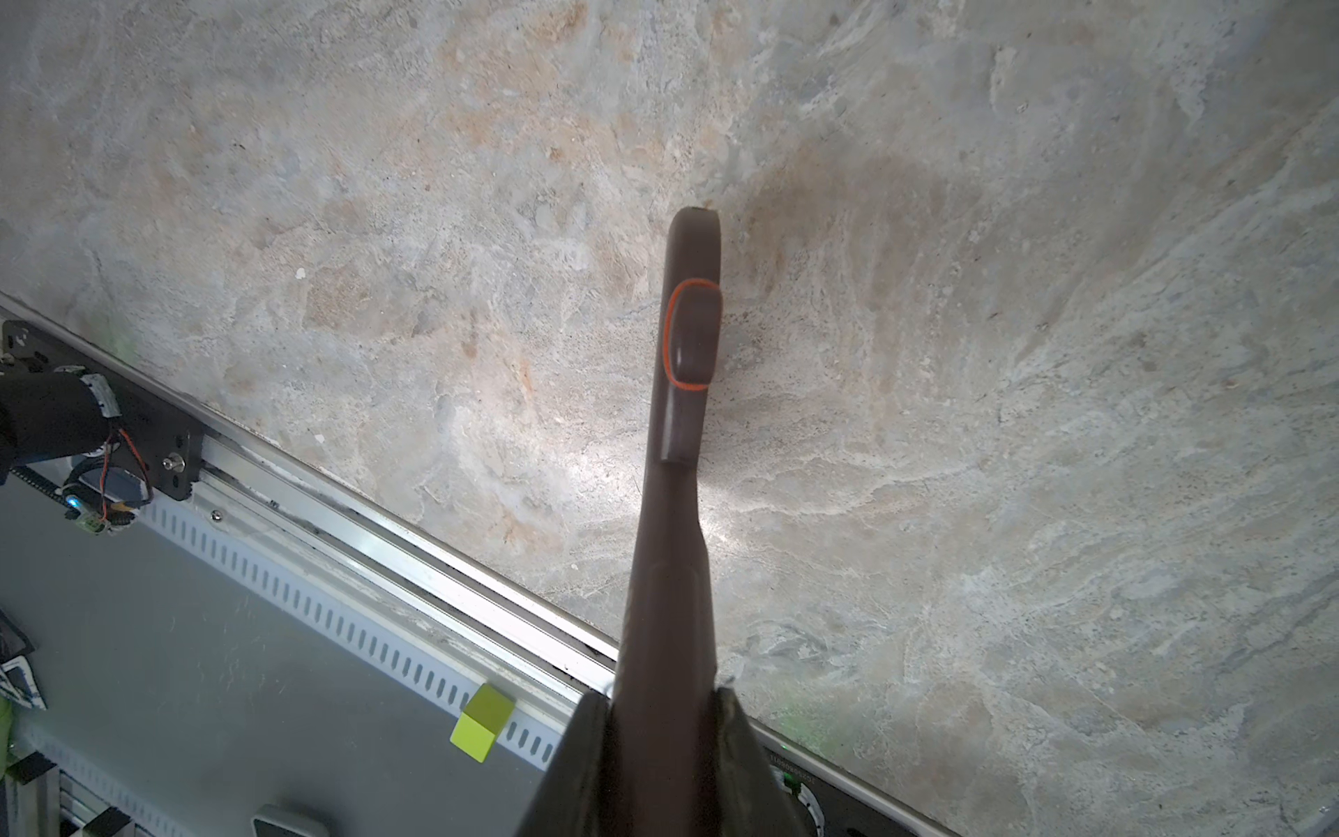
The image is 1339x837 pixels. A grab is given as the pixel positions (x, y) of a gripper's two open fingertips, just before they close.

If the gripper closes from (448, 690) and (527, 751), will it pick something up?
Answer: Yes

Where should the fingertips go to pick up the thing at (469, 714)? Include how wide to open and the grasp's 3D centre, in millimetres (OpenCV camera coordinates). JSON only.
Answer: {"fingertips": [[464, 693], [519, 731]], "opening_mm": 51, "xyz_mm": [-118, 186, 363]}

